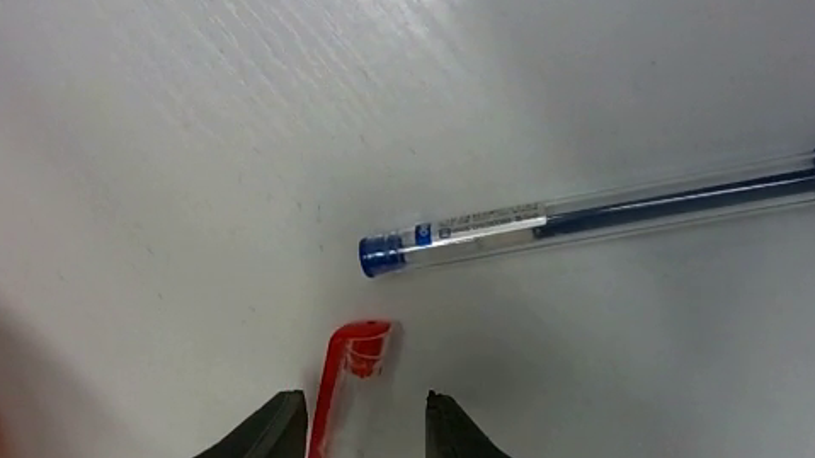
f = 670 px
Cutting a strip off one side of this photo to lose the small red pen cap at (344,394) but keep the blue pen at (640,205), which side should I cut, left or right?
Answer:
left
Which way in the image would the small red pen cap at (344,394) need to slide to cover the blue pen at (640,205), right or left?
Answer:
right
If a loop walks image rows from top to bottom, which of the blue pen at (640,205) or the small red pen cap at (344,394) does it hit first?
Answer:
the blue pen
